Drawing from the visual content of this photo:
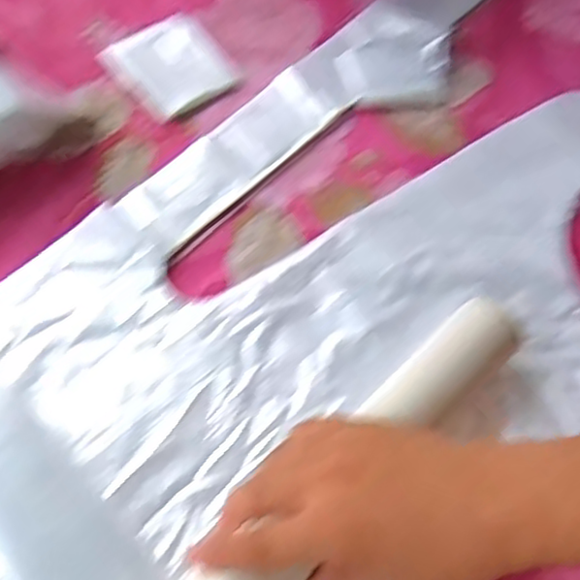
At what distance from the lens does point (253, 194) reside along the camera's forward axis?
0.447 m

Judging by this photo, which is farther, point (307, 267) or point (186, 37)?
point (186, 37)

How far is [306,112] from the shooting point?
0.475 m

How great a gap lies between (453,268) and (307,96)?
16.3 centimetres

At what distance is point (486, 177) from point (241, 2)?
0.781ft

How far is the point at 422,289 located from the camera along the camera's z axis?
1.344 feet

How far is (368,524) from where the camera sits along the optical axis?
27.6cm

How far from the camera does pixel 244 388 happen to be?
0.384m

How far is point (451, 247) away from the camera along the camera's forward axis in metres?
0.422

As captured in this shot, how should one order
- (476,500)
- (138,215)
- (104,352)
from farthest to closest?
(138,215) > (104,352) > (476,500)

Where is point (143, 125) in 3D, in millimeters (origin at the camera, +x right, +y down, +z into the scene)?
(-101, -113, 476)

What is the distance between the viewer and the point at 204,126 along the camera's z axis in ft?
1.560

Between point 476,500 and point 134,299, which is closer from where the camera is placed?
point 476,500

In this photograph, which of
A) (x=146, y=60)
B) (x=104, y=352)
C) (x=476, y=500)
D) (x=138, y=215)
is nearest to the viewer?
(x=476, y=500)

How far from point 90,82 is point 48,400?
0.243 meters

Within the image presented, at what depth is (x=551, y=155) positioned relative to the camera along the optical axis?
1.505 ft

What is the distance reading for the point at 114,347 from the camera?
0.394 meters

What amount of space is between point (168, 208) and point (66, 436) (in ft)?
0.506

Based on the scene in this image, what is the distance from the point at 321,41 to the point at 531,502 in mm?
382

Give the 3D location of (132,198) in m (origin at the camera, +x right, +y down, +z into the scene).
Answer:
(-0.101, -0.059, 0.443)

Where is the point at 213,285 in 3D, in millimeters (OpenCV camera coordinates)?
(-46, -3, 412)

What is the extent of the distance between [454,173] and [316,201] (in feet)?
0.298
